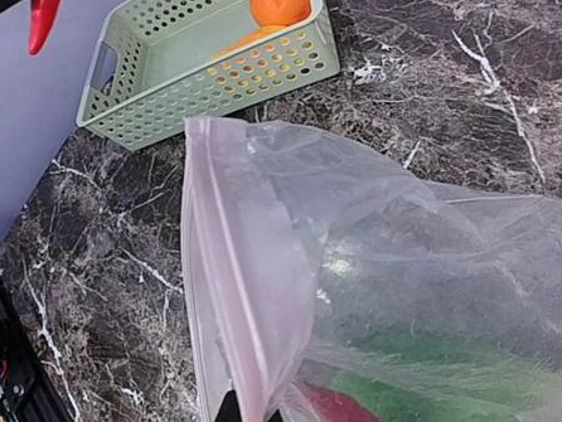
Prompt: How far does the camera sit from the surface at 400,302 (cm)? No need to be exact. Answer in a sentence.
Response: Relative to the camera, the surface at 400,302 sits at a depth of 28 centimeters.

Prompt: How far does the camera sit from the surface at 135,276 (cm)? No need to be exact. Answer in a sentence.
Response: Relative to the camera, the surface at 135,276 sits at a depth of 42 centimeters.

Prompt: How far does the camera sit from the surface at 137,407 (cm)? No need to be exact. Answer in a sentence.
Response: Relative to the camera, the surface at 137,407 sits at a depth of 36 centimeters.

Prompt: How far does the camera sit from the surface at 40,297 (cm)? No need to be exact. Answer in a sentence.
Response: Relative to the camera, the surface at 40,297 sits at a depth of 48 centimeters.

